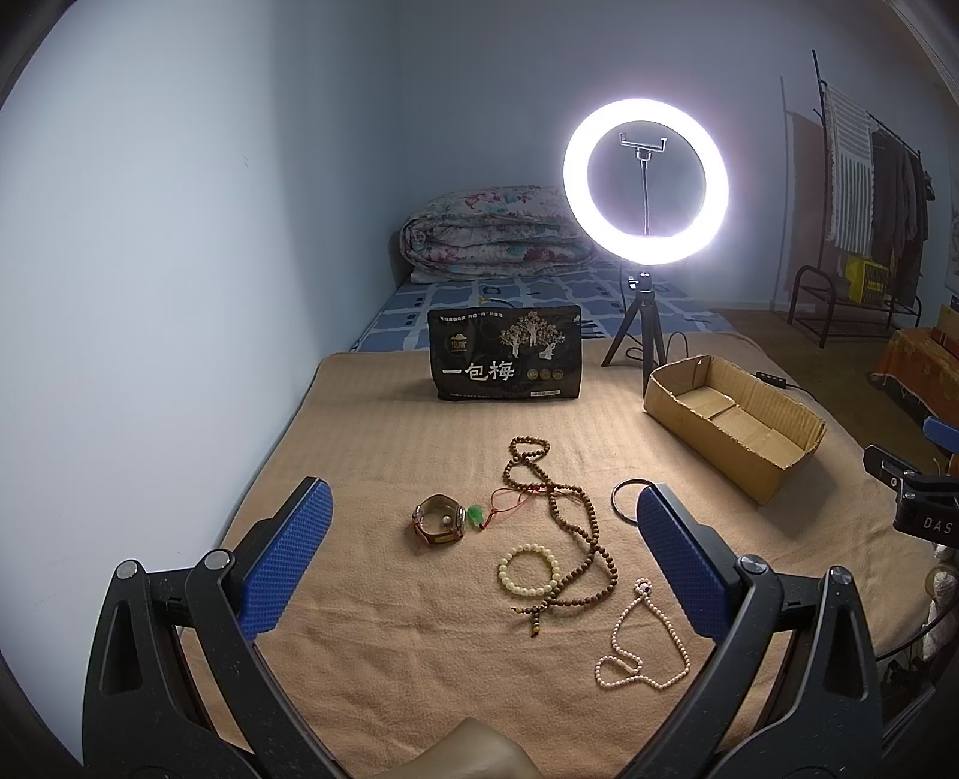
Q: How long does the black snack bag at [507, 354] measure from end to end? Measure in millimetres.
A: 236 millimetres
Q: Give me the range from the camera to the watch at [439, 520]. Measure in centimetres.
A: 38.7 centimetres
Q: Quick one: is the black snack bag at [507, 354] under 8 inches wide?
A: yep
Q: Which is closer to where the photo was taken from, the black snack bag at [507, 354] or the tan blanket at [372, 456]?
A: the tan blanket
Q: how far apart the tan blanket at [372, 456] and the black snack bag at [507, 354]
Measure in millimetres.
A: 251 millimetres
